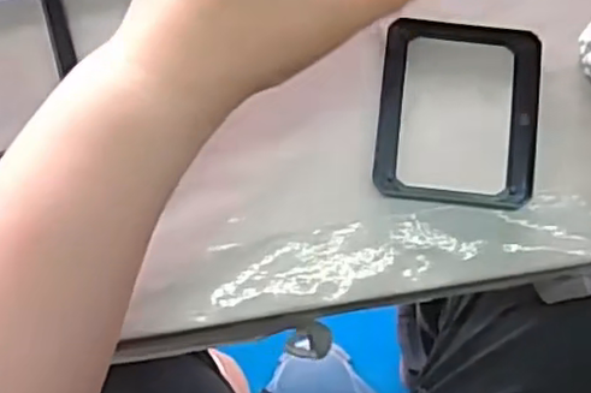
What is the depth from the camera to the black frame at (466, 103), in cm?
34.3
